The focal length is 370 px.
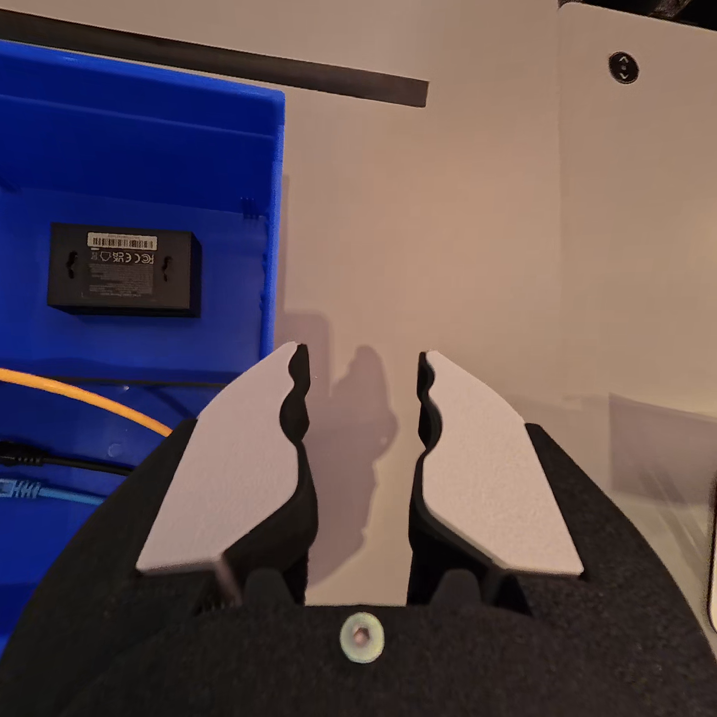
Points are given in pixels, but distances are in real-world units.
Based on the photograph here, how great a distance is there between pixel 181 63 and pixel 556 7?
33.4 cm

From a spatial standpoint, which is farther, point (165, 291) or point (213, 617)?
point (165, 291)

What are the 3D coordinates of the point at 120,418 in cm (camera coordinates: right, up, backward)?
(-16.1, -4.2, -24.9)

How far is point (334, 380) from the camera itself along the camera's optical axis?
27.8 centimetres

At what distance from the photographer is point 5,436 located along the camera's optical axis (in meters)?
0.238

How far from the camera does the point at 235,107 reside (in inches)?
7.71

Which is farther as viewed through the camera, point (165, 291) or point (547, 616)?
point (165, 291)

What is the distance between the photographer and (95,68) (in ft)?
0.585

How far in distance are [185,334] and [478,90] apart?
317 millimetres

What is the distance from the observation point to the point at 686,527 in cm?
33.6

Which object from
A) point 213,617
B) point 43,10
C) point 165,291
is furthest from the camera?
point 43,10

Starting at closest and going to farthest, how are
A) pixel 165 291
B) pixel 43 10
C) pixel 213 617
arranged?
pixel 213 617, pixel 165 291, pixel 43 10

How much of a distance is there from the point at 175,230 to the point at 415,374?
7.62 inches

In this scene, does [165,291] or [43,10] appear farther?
[43,10]

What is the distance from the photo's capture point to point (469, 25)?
1.112 feet

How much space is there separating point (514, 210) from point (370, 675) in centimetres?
34.7

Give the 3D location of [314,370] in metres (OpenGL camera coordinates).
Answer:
(-0.033, -0.010, -0.277)

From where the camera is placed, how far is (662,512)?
1.097ft

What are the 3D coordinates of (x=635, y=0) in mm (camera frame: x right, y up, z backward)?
(872, 1121, -1231)

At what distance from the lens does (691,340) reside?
1.196ft

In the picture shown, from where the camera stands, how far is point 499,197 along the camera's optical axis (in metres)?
0.320

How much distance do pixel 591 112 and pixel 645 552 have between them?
0.467 m

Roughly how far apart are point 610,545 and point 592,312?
0.352 meters
